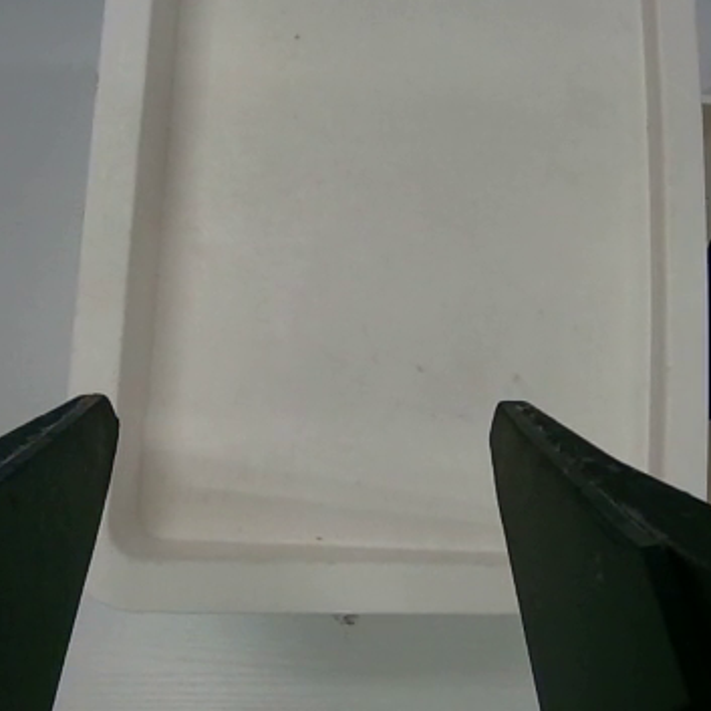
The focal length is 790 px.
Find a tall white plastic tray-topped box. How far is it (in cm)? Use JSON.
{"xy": [393, 182], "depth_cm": 26.3}
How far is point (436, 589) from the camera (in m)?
0.22
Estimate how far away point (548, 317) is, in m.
0.26
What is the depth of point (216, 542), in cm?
23.8
